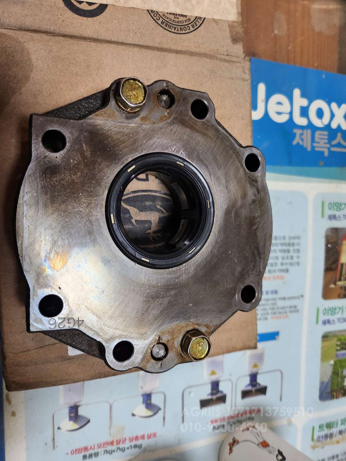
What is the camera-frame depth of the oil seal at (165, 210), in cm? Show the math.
Edges: (159, 153), (159, 269)
Physical size across the view ≈ 6.6 cm
Apparent size = 269 - 153 = 116 px
Focal length ≈ 320 px
Depth = focal length * physical size / apparent size = 320 * 6.6 / 116 = 18.2 cm
